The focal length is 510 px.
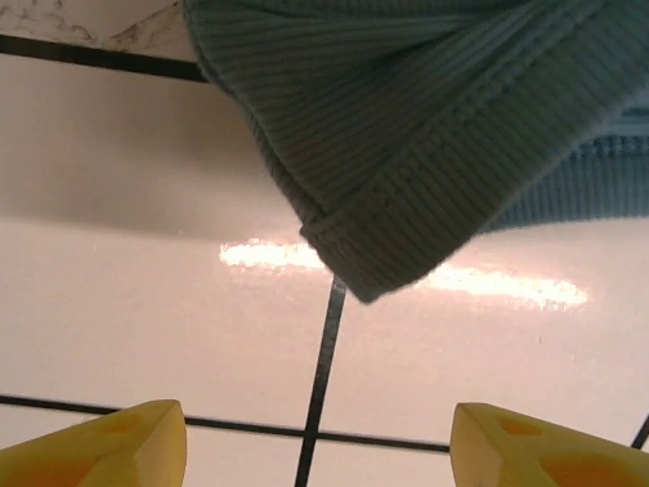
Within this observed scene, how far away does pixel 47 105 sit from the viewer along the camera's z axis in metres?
0.110

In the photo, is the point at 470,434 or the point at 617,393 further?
the point at 617,393

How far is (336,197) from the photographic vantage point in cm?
9.4

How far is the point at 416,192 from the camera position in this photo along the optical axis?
91 mm

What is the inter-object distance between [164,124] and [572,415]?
5.47 inches

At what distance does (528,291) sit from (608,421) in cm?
5.5

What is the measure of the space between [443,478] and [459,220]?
10.7cm

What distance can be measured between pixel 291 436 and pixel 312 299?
0.160ft

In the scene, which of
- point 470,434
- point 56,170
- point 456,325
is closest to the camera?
point 470,434

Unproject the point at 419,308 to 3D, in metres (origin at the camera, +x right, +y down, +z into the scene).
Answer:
(0.025, 0.017, 0.134)

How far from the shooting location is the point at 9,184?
118 mm

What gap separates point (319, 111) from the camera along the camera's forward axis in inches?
3.78

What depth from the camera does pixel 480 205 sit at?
0.297ft

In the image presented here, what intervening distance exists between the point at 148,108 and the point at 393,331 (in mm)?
83

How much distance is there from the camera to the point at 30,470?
0.068m

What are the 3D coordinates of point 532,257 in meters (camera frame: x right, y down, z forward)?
(0.052, 0.003, 0.128)

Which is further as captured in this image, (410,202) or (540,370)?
(540,370)

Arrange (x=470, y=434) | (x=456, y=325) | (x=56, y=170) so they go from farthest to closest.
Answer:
(x=456, y=325) > (x=56, y=170) > (x=470, y=434)

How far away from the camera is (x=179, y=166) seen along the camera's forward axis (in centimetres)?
11.7

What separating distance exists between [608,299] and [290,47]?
103 mm

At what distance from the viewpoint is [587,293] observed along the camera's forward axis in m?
0.133

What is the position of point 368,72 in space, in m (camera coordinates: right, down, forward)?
(0.008, -0.032, 0.096)
